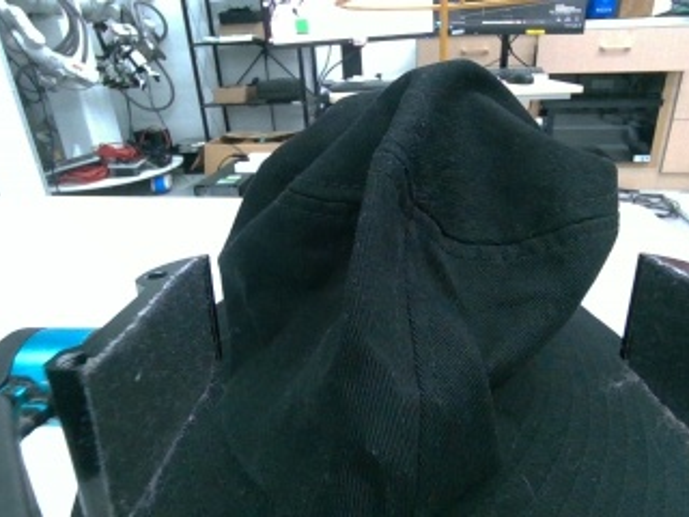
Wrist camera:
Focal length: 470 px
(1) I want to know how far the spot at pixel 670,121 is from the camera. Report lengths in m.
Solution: 2.206 m
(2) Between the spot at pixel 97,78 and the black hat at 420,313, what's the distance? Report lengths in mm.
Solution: 3078 mm
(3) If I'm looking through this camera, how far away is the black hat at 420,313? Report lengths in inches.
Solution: 4.5 in
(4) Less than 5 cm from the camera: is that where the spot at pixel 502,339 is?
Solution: No
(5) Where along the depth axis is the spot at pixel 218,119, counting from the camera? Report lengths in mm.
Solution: 3310 mm
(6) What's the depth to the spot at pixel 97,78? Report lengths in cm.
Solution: 266.7 cm
